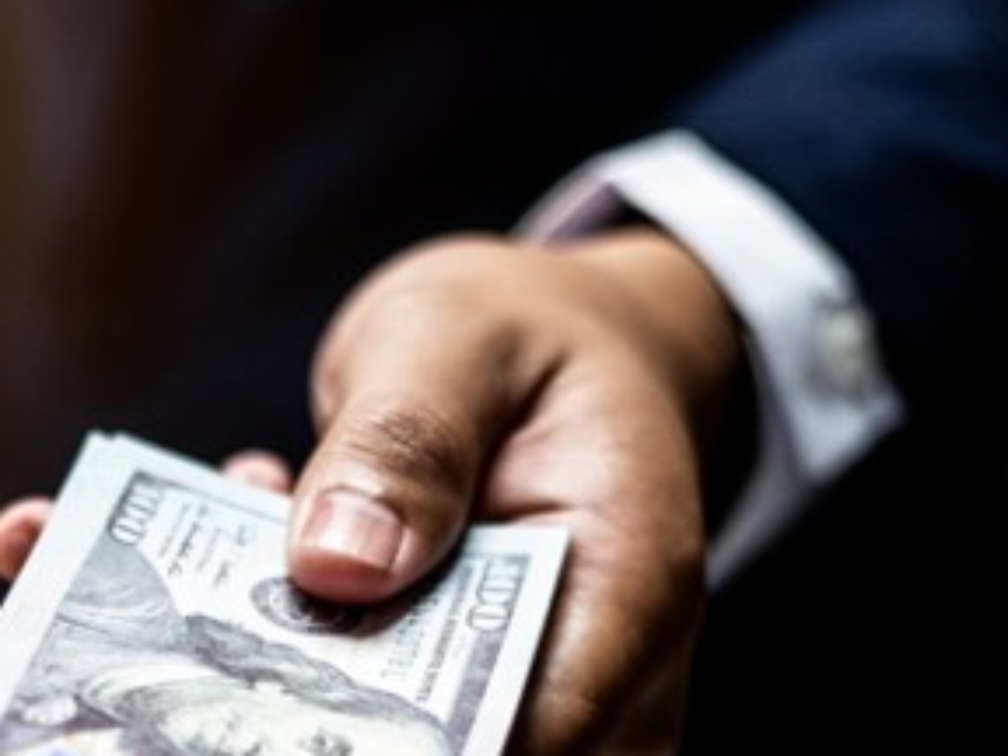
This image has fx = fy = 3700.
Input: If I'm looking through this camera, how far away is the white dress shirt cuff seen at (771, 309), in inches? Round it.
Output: 23 inches.
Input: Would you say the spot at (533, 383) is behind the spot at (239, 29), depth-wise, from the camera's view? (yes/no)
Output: No.
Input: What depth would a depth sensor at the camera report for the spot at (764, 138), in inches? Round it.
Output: 23 inches.
